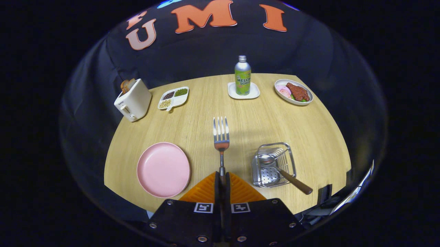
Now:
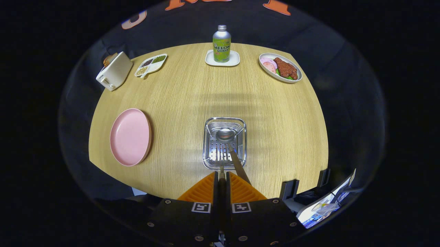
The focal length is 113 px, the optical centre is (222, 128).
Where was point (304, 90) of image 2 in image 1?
[317, 108]
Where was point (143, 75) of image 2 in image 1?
[169, 108]
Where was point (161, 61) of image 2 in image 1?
[185, 95]
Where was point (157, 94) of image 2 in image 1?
[189, 128]
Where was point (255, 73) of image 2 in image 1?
[275, 102]
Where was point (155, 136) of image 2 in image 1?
[193, 168]
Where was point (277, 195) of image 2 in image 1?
[315, 201]
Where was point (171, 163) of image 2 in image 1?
hidden
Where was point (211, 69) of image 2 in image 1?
[237, 102]
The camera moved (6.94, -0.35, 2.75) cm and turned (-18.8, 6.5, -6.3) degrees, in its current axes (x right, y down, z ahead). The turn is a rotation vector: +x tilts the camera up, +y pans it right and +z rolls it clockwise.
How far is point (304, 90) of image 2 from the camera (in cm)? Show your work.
Same point in image 1: (317, 108)
Lens distortion: too large to triangulate
Estimated depth ≈ 33.2 cm
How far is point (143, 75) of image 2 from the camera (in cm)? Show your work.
Same point in image 1: (169, 108)
Lens distortion: too large to triangulate
Estimated depth ≈ 33.1 cm
